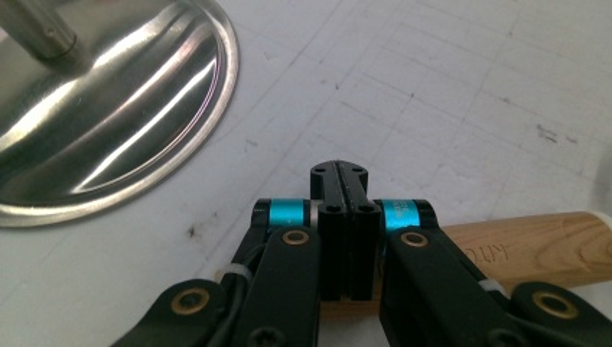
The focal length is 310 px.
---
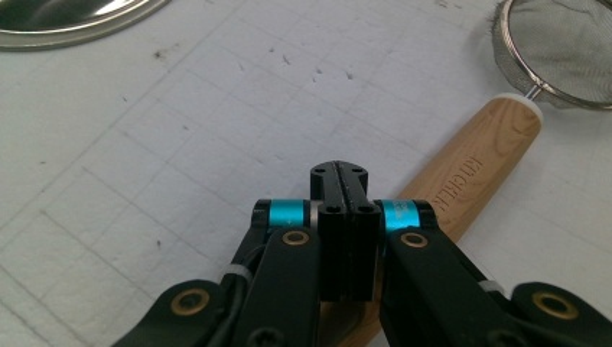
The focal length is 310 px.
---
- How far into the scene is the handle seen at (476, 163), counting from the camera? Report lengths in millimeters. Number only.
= 111
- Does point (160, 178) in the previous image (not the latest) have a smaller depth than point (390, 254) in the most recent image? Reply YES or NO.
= NO.
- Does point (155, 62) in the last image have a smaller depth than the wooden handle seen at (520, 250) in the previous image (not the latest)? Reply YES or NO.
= NO.
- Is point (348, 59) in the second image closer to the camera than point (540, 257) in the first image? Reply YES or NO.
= NO.
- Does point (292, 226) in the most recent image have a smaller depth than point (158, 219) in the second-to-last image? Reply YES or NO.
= YES.
